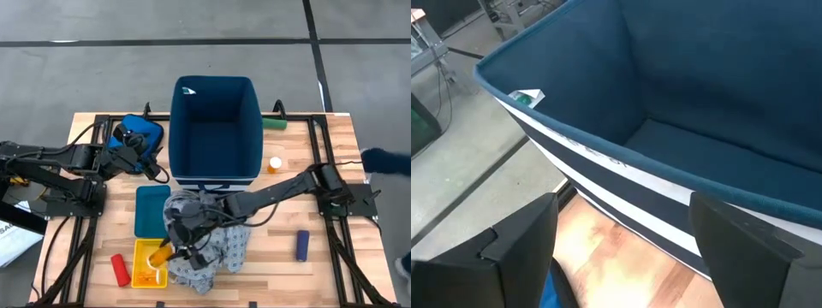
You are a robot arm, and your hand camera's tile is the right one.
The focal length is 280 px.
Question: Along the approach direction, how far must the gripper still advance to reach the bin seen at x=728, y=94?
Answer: 0.297m

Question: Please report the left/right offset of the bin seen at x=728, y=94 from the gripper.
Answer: 0.167m to the right

